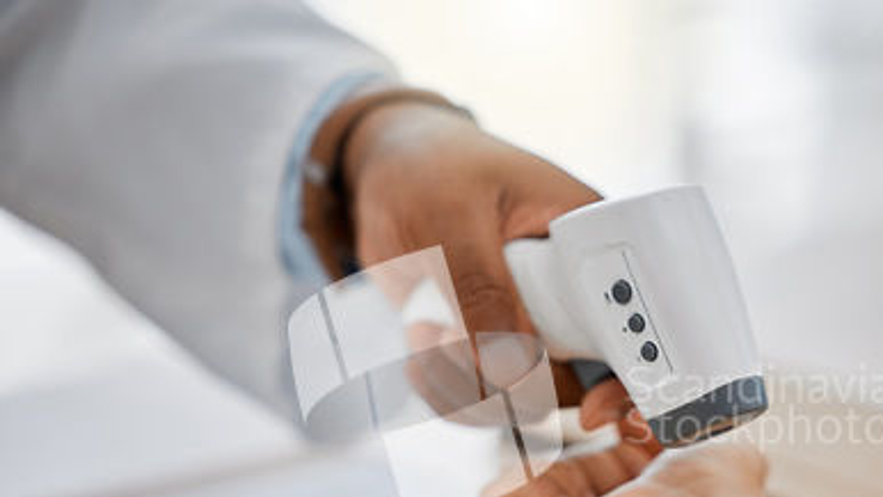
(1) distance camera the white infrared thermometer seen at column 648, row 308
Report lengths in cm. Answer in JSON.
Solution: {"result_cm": 70.7}
